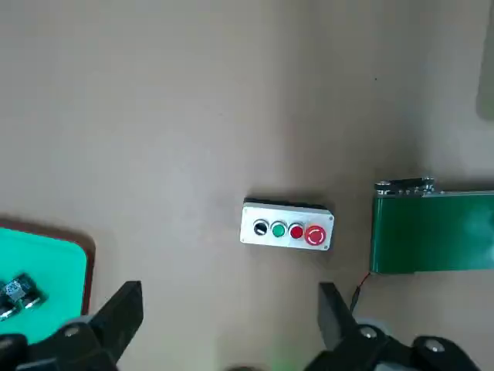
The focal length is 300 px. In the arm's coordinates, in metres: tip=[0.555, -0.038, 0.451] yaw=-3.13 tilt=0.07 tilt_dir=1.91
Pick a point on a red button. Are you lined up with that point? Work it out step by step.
Red button: at (314, 233)
Where the gripper would land: (242, 171)
Gap right in the image ~ 0.130 m
Gap up in the image ~ -0.105 m
Image right, in the arm's axes = (cos(yaw), sin(yaw)) = (cos(-3.13), sin(-3.13)) = (-1.000, -0.012)
Image up, in the arm's axes = (-sin(yaw), cos(yaw)) = (0.012, -1.000)
Move = gap right * image right + gap up * image up = 0.130 * (-1.000, -0.012) + (-0.105) * (0.012, -1.000) = (-0.131, 0.103) m
Target = tip + move = (0.555, -0.038) + (-0.131, 0.103) = (0.424, 0.065) m
Length of the move = sqrt((-0.131)**2 + 0.103**2) = 0.167 m
Lined up (within 0.02 m)? 0.167 >= 0.02, so no
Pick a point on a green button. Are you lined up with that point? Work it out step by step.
Green button: at (279, 229)
Where the gripper would land: (242, 171)
Gap right in the image ~ 0.066 m
Gap up in the image ~ -0.099 m
Image right, in the arm's axes = (cos(yaw), sin(yaw)) = (cos(-3.13), sin(-3.13)) = (-1.000, -0.012)
Image up, in the arm's axes = (-sin(yaw), cos(yaw)) = (0.012, -1.000)
Move = gap right * image right + gap up * image up = 0.066 * (-1.000, -0.012) + (-0.099) * (0.012, -1.000) = (-0.067, 0.098) m
Target = tip + move = (0.555, -0.038) + (-0.067, 0.098) = (0.488, 0.060) m
Length of the move = sqrt((-0.067)**2 + 0.098**2) = 0.119 m
Lined up (within 0.02 m)? 0.119 >= 0.02, so no
